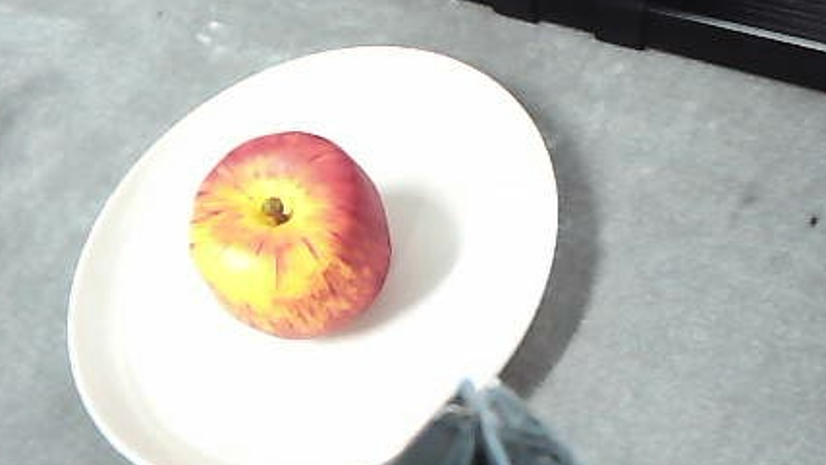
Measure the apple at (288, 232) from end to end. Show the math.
Real span ~ 7.2 cm
Edges: (219, 163), (363, 307)
Apparent span = sqrt((363 - 219)**2 + (307 - 163)**2) = 204 px
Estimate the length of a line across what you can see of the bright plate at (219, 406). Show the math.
Real span ~ 19.6 cm
Edges: (103, 433), (518, 106)
Apparent span = sqrt((518 - 103)**2 + (433 - 106)**2) = 528 px
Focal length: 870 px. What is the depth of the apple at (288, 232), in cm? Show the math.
Distance from the camera = focal length * real span / apparent span = 870 * 7.2 / 204 = 30.7 cm
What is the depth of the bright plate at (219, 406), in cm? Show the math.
Distance from the camera = focal length * real span / apparent span = 870 * 19.6 / 528 = 32.3 cm
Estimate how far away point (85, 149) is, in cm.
43.6
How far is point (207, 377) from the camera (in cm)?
33.6
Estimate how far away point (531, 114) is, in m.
0.378
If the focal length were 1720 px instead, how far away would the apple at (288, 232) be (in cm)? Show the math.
Distance from the camera = focal length * real span / apparent span = 1720 * 7.2 / 204 = 60.7 cm
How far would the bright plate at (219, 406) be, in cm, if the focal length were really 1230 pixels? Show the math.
Distance from the camera = focal length * real span / apparent span = 1230 * 19.6 / 528 = 45.7 cm
